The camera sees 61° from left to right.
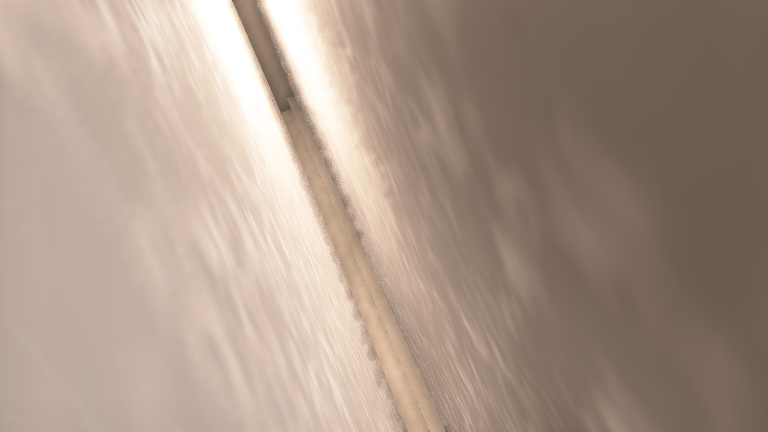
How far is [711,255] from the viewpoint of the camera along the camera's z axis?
12.7 centimetres

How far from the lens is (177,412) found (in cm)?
16.2

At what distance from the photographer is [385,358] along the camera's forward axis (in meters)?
2.54

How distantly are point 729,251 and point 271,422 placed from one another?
192 millimetres

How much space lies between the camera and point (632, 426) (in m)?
0.22

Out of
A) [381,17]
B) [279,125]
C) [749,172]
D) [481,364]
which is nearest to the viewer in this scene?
[749,172]

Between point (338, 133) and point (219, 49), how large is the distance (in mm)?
324

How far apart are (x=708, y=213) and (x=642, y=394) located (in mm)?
94

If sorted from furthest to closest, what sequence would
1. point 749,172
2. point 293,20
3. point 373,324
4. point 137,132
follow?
point 373,324, point 293,20, point 137,132, point 749,172

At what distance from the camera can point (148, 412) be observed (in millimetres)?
144

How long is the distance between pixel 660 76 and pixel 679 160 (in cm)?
1.7

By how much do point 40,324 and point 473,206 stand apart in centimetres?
23.2

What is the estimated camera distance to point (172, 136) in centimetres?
30.3

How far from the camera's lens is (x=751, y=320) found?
12.3 centimetres

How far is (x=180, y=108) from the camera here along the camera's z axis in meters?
0.36

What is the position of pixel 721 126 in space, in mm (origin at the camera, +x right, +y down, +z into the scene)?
(56, -15, 108)

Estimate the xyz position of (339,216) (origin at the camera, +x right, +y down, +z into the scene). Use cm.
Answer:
(-21.4, 0.2, 311.9)

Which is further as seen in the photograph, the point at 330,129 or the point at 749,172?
the point at 330,129

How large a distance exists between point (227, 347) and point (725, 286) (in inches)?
6.75

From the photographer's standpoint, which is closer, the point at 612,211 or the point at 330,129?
the point at 612,211

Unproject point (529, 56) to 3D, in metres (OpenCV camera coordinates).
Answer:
(0.039, -0.043, 0.175)

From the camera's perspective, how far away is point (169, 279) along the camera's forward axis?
0.665 ft

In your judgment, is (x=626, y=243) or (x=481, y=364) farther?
(x=481, y=364)
